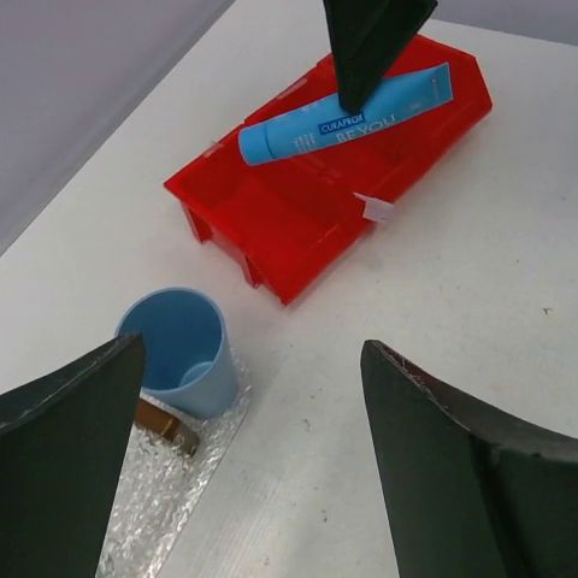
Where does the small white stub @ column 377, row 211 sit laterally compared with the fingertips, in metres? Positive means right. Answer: +0.113
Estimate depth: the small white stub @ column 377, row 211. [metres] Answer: 0.479
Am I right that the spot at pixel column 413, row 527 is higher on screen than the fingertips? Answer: no
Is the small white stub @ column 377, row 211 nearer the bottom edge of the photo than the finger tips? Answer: no
